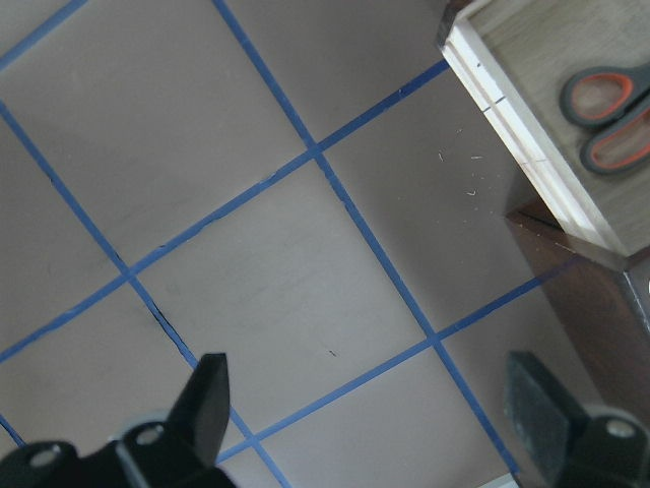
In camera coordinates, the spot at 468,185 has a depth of 459 mm.
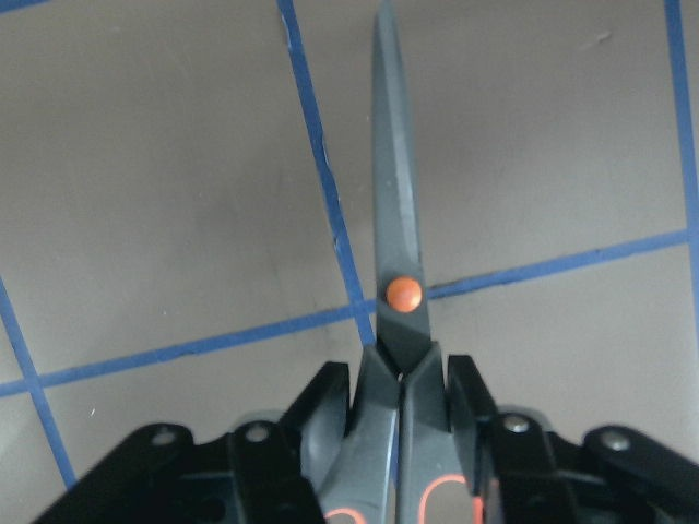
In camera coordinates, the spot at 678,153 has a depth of 327 mm.
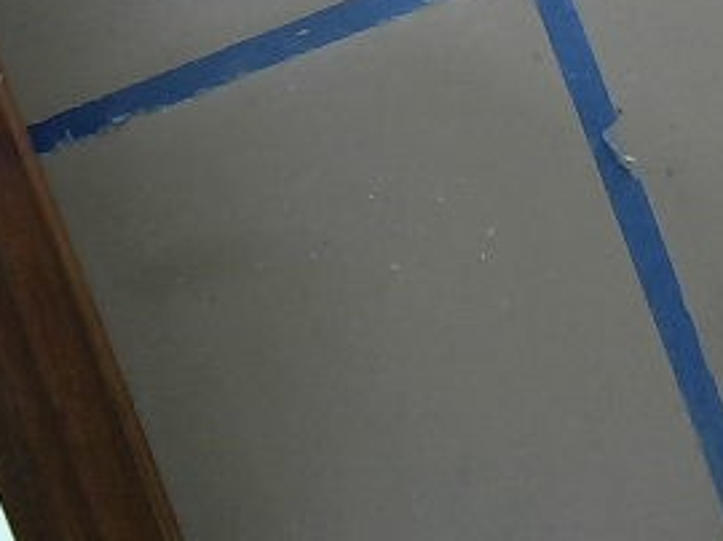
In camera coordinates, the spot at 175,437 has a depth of 380 mm.
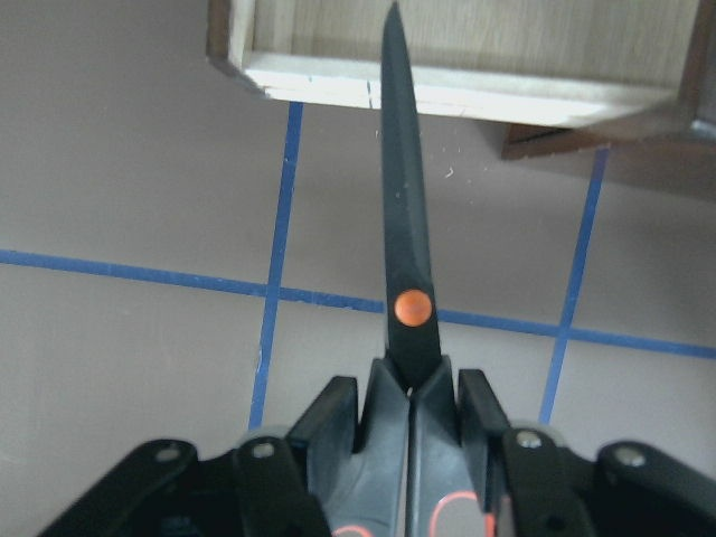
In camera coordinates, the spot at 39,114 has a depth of 368 mm.
